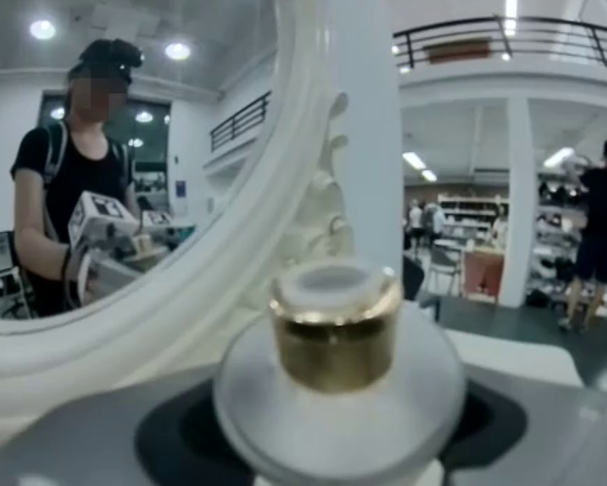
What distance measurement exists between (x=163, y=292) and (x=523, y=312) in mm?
2906

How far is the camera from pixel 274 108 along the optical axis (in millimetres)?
223

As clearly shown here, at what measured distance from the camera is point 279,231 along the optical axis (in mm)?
194

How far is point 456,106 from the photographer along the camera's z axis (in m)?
1.95

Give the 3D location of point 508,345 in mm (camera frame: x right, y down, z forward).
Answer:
(363, 185, 246)

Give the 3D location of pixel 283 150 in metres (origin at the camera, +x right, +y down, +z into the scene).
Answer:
(-0.021, -0.092, 0.202)

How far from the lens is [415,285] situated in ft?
3.48

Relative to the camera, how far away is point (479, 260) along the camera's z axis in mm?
2000

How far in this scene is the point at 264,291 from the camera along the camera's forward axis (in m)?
0.20

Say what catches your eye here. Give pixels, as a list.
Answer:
- small bottle (338, 359)

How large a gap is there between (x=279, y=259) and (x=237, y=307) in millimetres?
63

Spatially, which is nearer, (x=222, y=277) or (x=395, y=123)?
(x=222, y=277)

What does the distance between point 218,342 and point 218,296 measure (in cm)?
4.6

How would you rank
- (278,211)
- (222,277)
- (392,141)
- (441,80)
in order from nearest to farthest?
(222,277)
(278,211)
(392,141)
(441,80)

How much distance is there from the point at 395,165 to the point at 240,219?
68.0cm

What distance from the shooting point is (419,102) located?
2121 mm

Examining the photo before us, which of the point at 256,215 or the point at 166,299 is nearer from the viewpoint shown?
the point at 166,299

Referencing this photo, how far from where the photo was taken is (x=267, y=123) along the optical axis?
22.1cm
